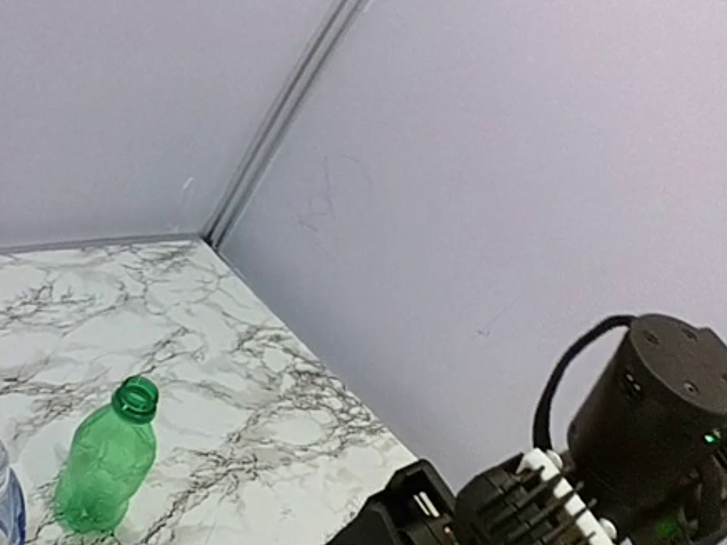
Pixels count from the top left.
distance from the green cap at column 135, row 397 to the green bottle at column 114, row 447?
Answer: Approx. 0.040 meters.
The green cap at column 135, row 397 — how wide is it in reality?
Answer: Approx. 0.029 meters.
